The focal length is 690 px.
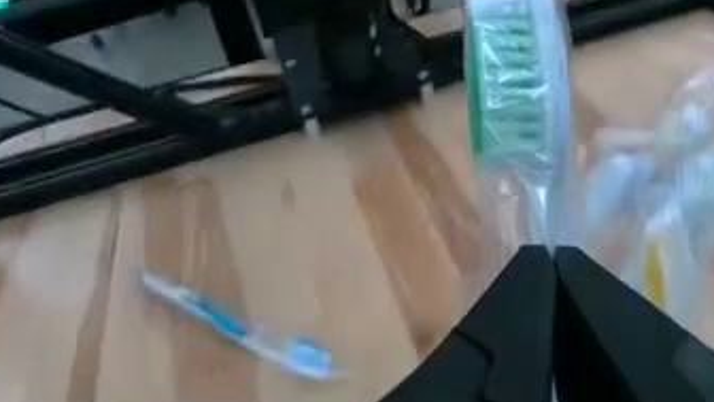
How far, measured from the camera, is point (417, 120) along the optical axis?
1.975ft

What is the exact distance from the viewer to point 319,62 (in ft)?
2.22

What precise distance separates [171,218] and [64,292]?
8.8 centimetres

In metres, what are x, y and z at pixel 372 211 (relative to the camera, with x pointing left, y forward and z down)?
(-0.013, 0.509, 0.007)

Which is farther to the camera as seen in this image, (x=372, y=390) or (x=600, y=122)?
(x=600, y=122)

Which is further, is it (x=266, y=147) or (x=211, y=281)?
(x=266, y=147)

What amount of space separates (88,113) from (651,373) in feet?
2.45

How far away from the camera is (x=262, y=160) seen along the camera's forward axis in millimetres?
605

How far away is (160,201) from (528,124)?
510 mm

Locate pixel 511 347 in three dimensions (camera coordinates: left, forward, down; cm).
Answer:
(-1.6, 7.0, 1.5)

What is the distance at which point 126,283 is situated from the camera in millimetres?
512

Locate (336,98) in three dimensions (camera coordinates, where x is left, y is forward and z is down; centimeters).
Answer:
(1.6, 62.2, -9.1)

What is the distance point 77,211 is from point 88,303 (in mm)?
125

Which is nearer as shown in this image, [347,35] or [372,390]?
[372,390]

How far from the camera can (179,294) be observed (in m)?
0.47

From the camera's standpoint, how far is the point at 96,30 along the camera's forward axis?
952mm

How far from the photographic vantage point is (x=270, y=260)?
492 mm

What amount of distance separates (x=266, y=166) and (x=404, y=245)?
17.4 cm

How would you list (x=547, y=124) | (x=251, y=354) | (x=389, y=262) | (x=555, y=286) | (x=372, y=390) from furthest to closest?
(x=389, y=262) > (x=251, y=354) > (x=372, y=390) > (x=547, y=124) > (x=555, y=286)

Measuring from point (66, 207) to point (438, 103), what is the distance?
0.32 metres

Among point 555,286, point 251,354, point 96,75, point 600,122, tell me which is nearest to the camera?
point 555,286

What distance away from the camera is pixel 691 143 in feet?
0.65

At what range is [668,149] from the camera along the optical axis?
0.20 metres
